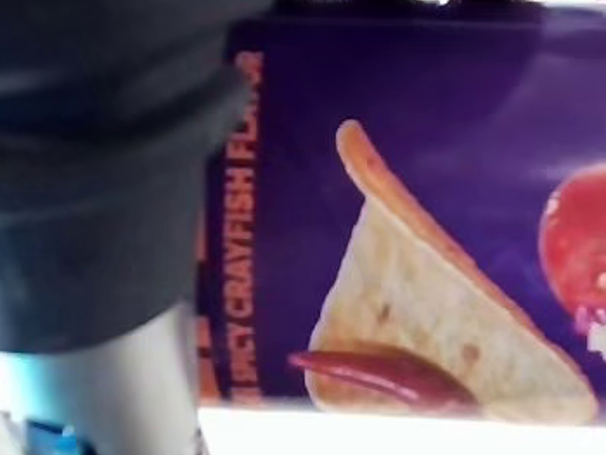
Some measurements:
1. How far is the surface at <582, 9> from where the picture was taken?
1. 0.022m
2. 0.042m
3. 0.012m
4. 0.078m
4
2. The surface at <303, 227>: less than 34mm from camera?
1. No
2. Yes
1
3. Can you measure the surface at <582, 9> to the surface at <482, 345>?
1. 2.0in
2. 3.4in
1
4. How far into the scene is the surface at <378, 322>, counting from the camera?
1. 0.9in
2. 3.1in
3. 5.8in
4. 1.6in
2
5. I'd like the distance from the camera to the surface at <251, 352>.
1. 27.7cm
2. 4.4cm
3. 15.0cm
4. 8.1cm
4
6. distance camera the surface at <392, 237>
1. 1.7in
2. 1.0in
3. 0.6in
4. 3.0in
4
